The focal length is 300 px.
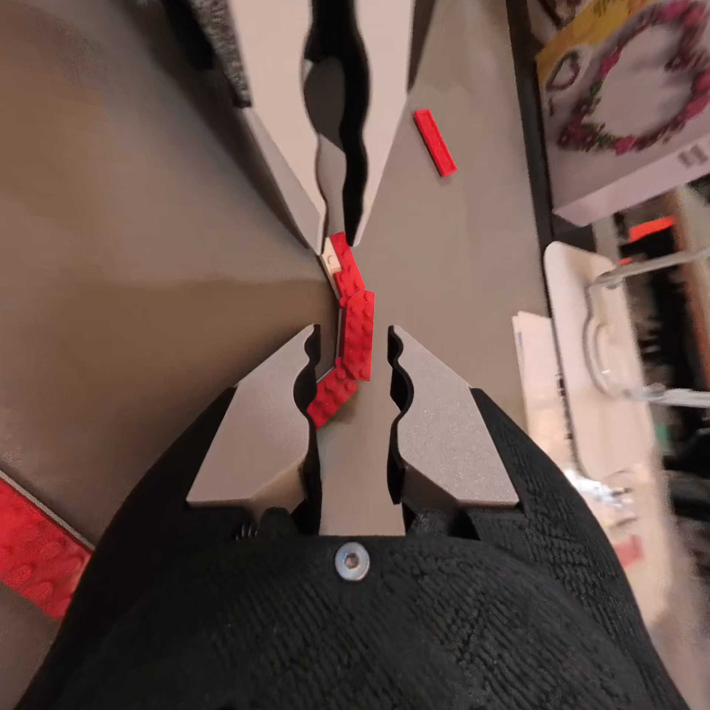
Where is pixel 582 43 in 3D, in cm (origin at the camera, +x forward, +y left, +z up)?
(29.2, -22.3, 30.6)

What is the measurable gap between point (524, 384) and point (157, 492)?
9.89 inches

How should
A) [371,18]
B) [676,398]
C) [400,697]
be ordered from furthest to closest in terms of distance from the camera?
[676,398], [371,18], [400,697]

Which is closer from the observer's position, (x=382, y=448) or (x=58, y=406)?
(x=58, y=406)

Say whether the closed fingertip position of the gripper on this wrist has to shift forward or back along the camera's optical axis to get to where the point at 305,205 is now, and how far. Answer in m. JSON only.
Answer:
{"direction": "back", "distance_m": 0.026}

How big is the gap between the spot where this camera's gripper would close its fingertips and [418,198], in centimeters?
12.0

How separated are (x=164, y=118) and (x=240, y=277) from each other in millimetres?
76

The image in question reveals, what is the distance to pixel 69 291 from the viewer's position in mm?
108

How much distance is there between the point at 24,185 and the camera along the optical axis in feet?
0.348

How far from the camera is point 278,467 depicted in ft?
0.229

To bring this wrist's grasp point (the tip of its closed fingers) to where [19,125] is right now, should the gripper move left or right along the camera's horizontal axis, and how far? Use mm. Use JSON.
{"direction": "left", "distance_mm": 120}

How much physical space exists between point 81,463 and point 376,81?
0.175 metres

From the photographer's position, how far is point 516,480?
67 millimetres

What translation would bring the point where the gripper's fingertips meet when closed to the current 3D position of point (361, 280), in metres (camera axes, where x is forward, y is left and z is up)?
(0.006, -0.004, 0.026)

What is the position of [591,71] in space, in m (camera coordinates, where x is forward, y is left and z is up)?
(0.284, -0.226, 0.270)

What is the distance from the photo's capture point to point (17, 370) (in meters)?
0.099

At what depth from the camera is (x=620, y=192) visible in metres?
0.279

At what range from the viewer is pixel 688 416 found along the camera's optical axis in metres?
1.100

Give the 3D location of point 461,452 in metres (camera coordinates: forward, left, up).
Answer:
(0.074, -0.026, -0.024)

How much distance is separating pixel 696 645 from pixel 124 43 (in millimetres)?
687

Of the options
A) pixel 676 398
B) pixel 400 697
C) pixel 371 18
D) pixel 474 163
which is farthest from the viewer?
pixel 676 398

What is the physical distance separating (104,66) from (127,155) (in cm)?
3.8

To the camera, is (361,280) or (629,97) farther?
(629,97)

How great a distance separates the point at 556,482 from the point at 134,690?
80 millimetres

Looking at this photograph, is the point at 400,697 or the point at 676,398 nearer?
the point at 400,697

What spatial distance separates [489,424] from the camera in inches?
3.20

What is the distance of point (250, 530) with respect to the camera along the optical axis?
0.065m
